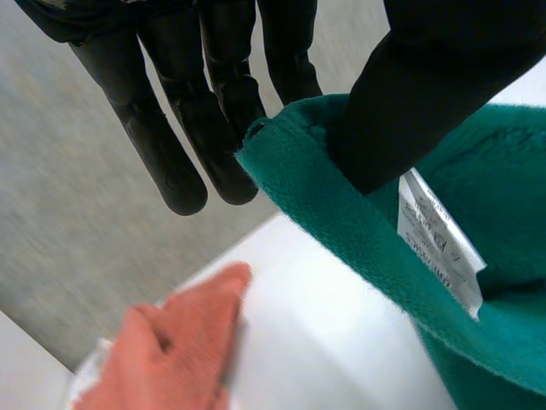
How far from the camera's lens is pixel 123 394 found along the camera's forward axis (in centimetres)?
36.7

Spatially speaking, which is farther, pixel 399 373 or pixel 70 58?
pixel 70 58

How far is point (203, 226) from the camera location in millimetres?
681

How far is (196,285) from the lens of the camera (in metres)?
0.626

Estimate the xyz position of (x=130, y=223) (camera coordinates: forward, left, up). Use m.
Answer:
(0.629, 0.269, -0.029)

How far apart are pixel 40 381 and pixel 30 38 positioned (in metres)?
0.547

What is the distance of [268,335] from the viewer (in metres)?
0.403

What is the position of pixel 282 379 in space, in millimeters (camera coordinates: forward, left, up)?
(335, -9, -173)

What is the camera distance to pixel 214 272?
0.651 m

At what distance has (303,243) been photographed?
555 mm

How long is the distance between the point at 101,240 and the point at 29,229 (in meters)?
0.113

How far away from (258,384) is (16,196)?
506mm

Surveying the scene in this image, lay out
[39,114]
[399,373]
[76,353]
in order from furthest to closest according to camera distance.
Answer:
[76,353]
[39,114]
[399,373]

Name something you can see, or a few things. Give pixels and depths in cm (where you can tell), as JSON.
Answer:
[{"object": "orange cloth", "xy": [170, 350], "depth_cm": 31.1}, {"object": "white label", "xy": [438, 239]}, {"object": "green towel", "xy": [478, 282]}]

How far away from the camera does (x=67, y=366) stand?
2.044 ft

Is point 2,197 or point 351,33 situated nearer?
point 2,197

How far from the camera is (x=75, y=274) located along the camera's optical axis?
608mm

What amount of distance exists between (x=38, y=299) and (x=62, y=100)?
352 mm
